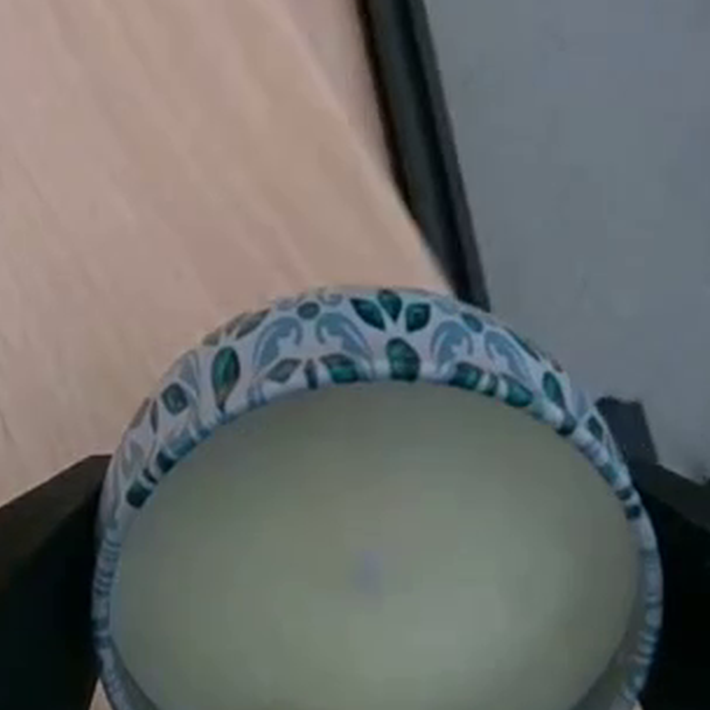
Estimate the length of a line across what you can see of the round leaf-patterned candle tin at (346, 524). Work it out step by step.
Physical size ≈ 6.0 cm
Edge pixels: (96, 524), (650, 524)
Size in the image = 650 - 96 = 554 px
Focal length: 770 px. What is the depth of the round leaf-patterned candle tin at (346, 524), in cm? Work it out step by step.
Distance = focal length * physical size / size in the image = 770 * 6.0 / 554 = 8.3 cm
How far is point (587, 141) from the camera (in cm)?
128.6
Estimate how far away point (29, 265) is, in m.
0.13
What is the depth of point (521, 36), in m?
1.28
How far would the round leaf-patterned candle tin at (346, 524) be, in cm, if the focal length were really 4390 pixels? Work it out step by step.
Distance = focal length * physical size / size in the image = 4390 * 6.0 / 554 = 47.5 cm
